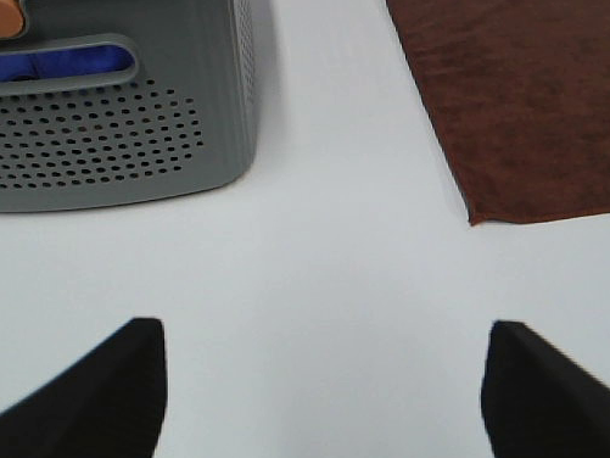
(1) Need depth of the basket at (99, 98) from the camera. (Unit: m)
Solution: approximately 0.38 m
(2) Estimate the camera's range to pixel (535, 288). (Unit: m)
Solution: approximately 0.41 m
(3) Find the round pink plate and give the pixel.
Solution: no round pink plate in view
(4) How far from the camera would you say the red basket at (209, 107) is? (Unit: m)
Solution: red basket not found
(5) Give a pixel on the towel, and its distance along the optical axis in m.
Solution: (569, 91), 0.54 m
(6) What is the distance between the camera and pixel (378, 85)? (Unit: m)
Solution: approximately 0.56 m
